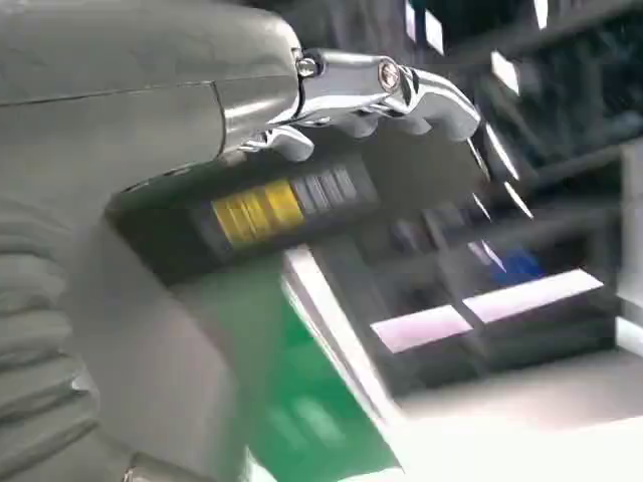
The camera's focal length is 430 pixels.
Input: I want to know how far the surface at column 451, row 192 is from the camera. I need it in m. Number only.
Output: 0.435
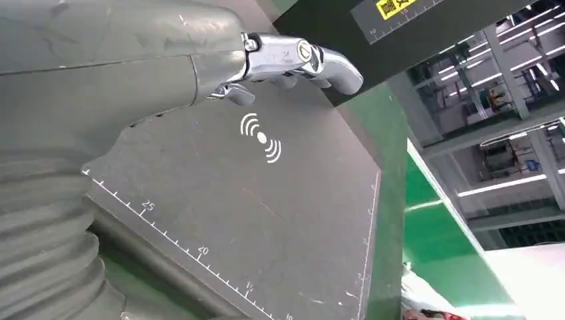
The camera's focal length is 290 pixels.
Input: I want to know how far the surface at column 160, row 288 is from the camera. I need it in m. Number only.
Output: 0.181
